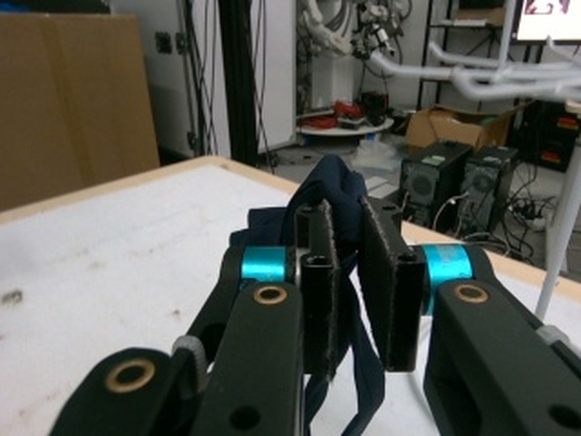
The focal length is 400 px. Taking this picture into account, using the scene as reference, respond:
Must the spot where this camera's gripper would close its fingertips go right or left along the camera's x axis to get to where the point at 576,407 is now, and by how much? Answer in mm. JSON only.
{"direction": "right", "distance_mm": 20}

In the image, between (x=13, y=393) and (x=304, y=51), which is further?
(x=304, y=51)

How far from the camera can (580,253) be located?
1.700 metres

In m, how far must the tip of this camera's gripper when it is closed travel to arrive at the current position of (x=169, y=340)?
0.241

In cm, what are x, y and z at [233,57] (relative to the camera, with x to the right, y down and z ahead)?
(-18.9, -53.6, 132.0)

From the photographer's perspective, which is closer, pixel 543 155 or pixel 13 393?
pixel 13 393

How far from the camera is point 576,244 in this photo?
177.1 cm

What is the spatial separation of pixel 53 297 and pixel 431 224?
1512mm

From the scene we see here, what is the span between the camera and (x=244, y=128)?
1.456 metres

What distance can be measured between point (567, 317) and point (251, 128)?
1267 millimetres

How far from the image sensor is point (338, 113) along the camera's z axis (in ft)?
10.234

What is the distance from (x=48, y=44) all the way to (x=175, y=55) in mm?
688

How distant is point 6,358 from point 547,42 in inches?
69.74

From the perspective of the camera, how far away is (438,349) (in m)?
0.071

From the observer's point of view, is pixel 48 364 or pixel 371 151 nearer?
pixel 48 364

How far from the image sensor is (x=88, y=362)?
292 mm

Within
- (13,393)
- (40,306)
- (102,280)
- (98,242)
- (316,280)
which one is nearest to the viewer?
(316,280)

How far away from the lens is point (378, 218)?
96mm

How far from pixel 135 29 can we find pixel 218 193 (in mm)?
1616

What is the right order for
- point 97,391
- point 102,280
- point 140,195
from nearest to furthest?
1. point 97,391
2. point 102,280
3. point 140,195

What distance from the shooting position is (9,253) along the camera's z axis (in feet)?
1.422

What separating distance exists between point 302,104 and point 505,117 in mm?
1491

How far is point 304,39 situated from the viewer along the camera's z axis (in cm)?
290.3

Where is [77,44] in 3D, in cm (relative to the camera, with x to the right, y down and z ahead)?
(-88.6, -72.2, 166.3)

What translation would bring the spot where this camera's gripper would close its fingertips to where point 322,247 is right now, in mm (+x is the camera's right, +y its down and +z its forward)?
(-6, 0, -28)

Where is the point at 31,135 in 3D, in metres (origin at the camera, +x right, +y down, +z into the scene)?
(-1.053, -0.337, 1.637)

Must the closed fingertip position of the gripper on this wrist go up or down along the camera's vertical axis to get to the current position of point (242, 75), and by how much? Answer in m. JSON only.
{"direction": "up", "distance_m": 0.491}
